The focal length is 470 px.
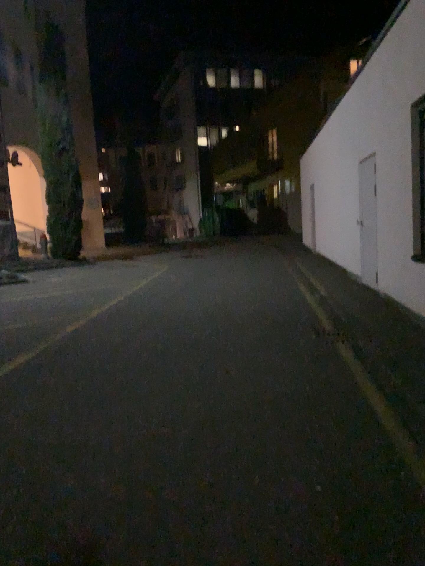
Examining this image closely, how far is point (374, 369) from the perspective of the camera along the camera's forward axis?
4.10 metres

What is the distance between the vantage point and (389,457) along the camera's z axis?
2.68 metres

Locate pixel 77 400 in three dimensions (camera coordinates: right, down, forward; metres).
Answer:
(-1.04, 0.96, 3.62)

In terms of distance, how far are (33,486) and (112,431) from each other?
2.19ft

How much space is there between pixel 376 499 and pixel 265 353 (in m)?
2.40

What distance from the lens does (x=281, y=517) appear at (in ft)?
7.17

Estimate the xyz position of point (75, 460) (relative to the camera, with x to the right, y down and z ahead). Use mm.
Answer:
(-802, 1079, 2746)

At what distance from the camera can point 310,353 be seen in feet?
15.1

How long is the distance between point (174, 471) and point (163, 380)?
1430 mm

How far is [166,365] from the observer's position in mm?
4418

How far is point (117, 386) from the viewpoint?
3875mm

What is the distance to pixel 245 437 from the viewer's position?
295cm

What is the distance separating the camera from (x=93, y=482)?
2508 mm

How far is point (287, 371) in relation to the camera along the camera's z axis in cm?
413

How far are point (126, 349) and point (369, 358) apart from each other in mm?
2476

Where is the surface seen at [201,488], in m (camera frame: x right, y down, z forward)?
(-0.05, 1.10, 2.42)

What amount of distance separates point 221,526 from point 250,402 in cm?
138
